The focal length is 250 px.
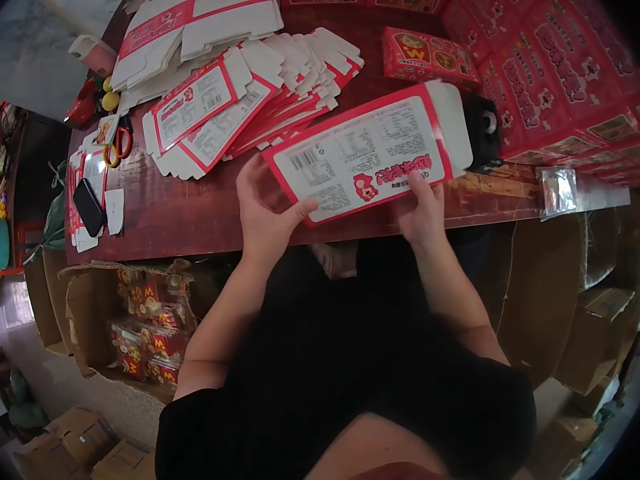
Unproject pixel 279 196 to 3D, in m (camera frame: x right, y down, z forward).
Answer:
(-0.056, -0.060, 0.338)

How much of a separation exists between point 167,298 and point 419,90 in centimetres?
78.5

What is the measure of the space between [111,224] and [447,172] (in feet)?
2.157

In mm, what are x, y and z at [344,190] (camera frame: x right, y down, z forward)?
(30, -60, 296)

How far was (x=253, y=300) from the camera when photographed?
1.067ft

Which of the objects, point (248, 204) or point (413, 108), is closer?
point (413, 108)

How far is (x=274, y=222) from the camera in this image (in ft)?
0.975

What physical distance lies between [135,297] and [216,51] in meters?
0.783

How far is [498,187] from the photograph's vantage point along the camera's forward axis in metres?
0.427

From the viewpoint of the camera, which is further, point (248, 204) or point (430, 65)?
point (430, 65)

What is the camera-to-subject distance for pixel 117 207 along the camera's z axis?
423mm

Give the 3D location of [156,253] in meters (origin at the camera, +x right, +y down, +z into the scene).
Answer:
(-0.343, 0.030, 0.434)

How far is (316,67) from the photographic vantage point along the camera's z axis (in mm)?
393

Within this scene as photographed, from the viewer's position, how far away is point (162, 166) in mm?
420

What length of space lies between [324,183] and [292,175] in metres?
0.041

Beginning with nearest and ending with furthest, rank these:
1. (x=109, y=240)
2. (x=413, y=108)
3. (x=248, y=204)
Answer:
(x=413, y=108)
(x=248, y=204)
(x=109, y=240)

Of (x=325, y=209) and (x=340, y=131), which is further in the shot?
(x=325, y=209)

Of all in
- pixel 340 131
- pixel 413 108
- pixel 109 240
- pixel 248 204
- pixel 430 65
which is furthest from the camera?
pixel 109 240

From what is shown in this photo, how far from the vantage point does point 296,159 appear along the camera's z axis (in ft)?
0.913

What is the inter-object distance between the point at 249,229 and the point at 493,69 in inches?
21.67

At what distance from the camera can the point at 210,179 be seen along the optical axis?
0.429 meters

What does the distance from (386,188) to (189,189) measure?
1.202ft

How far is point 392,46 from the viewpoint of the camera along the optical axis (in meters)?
0.360
